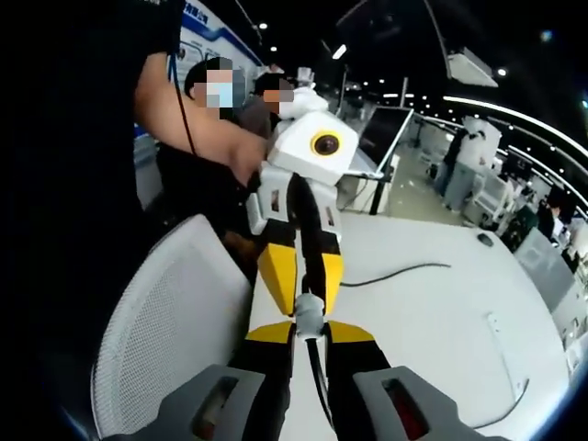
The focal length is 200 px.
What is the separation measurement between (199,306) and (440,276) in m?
0.569

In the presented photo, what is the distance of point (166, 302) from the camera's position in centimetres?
20.5

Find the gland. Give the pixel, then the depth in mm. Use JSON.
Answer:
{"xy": [310, 315], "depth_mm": 110}

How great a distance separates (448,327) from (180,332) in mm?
508

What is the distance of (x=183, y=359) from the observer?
0.187m

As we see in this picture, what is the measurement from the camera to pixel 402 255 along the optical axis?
0.490 meters

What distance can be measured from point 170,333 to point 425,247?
2.196 ft

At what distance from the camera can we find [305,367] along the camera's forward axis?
0.798 ft

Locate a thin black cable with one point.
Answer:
[319,368]

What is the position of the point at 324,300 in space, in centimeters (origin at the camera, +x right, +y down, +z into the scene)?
(1.5, 5.0, 12.6)

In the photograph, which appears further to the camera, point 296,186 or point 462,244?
point 462,244

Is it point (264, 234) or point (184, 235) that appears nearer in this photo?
point (264, 234)

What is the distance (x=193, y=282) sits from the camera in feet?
0.862

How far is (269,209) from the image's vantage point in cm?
14.0

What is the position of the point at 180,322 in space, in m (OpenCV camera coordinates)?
(-0.176, 0.135, 0.215)

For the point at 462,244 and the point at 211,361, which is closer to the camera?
the point at 211,361

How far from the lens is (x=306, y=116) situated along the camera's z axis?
0.439 ft

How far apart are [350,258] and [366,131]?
576 mm

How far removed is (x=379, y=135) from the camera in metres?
0.596
